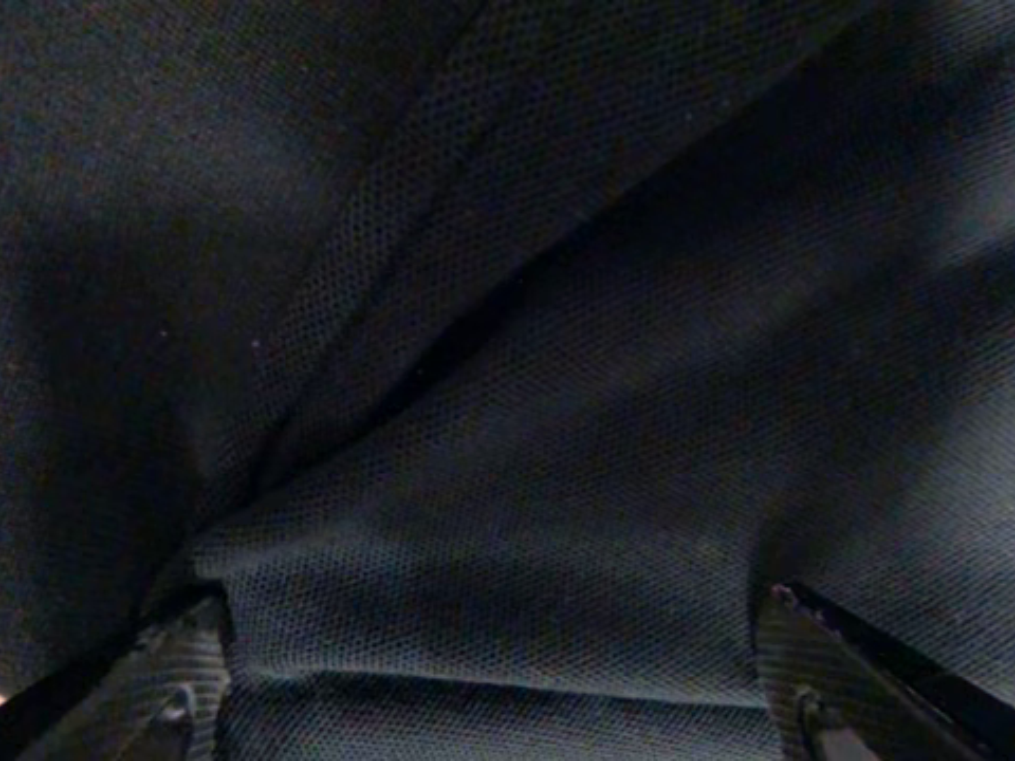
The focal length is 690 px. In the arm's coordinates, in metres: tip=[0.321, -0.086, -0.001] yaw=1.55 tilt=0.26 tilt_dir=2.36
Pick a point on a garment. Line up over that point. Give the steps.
Garment: pixel (495, 324)
Where the gripper would land: (480, 601)
Error right in the picture ≈ 0.003 m
Error up in the picture ≈ 0.041 m
Picture right, in the arm's axes = (cos(yaw), sin(yaw)) = (cos(1.55), sin(1.55)) = (0.021, 1.000)
Picture up, in the arm's axes = (-sin(yaw), cos(yaw)) = (-1.000, 0.021)
Move = error right × picture right + error up × picture up = 0.003 × (0.021, 1.000) + 0.041 × (-1.000, 0.021) = (-0.041, 0.004) m
Goal = tip + move = (0.321, -0.086) + (-0.041, 0.004) = (0.280, -0.082) m
Length of the move = √((-0.041)² + 0.004²) = 0.041 m
Already lined up (within 0.02 m)? 0.041 ≥ 0.02, so no
